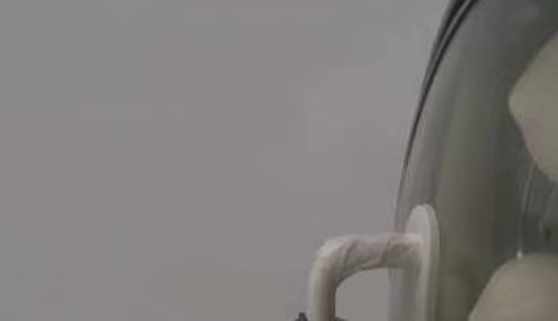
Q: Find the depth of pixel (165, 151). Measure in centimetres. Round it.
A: 47 centimeters
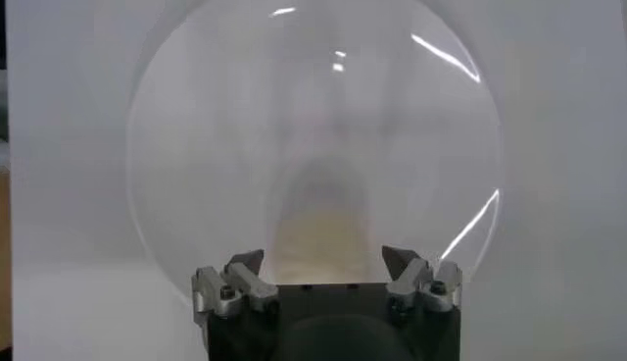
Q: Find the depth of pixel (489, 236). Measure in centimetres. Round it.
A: 29 centimeters
